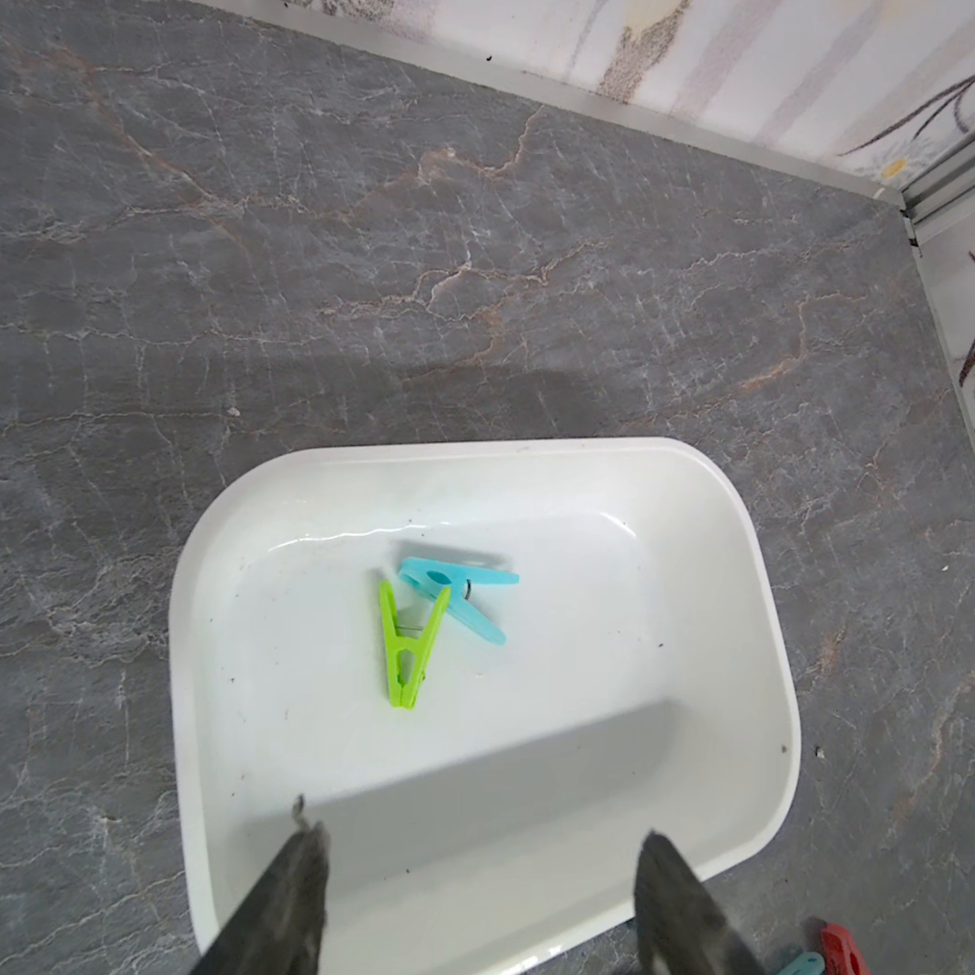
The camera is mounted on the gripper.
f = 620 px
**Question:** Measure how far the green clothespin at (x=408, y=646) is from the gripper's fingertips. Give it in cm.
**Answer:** 15.6

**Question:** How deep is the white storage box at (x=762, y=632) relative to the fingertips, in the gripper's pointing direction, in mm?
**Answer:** 159

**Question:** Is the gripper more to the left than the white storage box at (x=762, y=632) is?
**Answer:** yes

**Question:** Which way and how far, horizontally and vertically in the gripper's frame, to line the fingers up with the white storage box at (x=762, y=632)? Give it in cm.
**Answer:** right 12.8, down 8.2

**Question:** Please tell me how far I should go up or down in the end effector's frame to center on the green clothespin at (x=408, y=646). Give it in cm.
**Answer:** down 7.1

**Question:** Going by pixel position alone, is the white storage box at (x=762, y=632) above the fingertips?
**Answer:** yes

